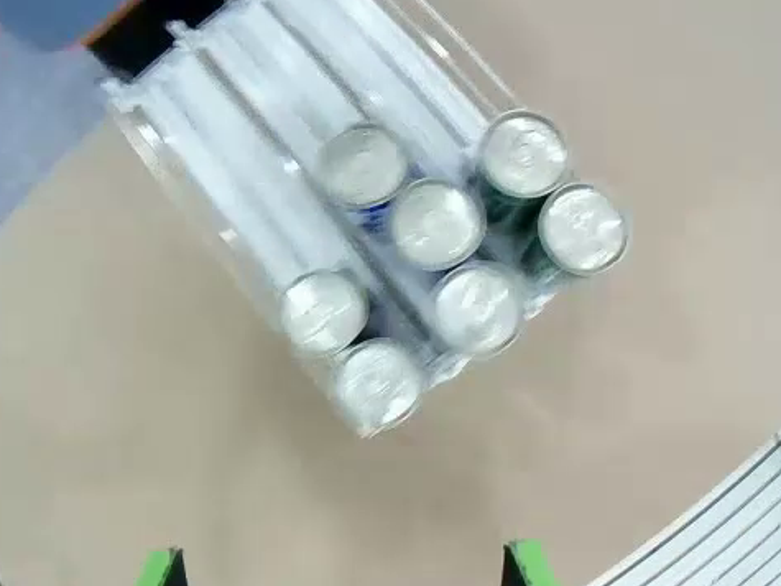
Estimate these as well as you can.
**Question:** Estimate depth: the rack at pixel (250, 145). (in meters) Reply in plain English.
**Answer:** The rack at pixel (250, 145) is at a depth of 0.465 m.

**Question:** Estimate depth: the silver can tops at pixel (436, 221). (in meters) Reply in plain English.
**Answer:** The silver can tops at pixel (436, 221) is at a depth of 0.314 m.

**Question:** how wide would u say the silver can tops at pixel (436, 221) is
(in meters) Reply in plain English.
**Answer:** The real-world width of the silver can tops at pixel (436, 221) is close to 0.049 m.

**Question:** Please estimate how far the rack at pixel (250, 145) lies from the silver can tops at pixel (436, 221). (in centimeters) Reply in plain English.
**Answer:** Measured point to point, the rack at pixel (250, 145) and the silver can tops at pixel (436, 221) are 22.5 cm apart.

